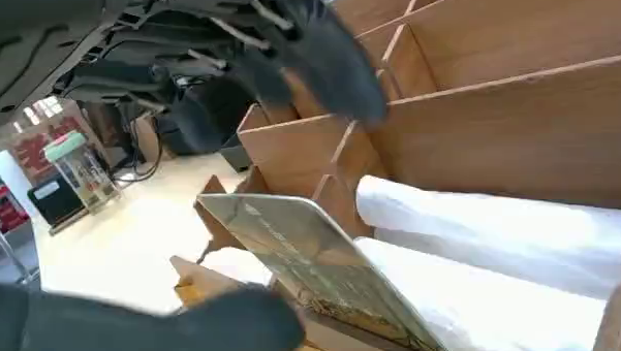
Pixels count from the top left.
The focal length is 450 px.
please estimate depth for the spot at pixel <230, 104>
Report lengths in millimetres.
The camera is separated from the spot at pixel <230, 104> by 788 mm.

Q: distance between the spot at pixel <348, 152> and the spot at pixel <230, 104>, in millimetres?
The 3D distance between the spot at pixel <348, 152> and the spot at pixel <230, 104> comes to 648 mm.

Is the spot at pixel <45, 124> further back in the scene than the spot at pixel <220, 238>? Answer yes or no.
yes

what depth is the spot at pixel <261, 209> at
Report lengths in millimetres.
From the lens, the spot at pixel <261, 209> is about 92 mm away.

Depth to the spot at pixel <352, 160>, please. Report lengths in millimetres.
The depth of the spot at pixel <352, 160> is 172 mm.

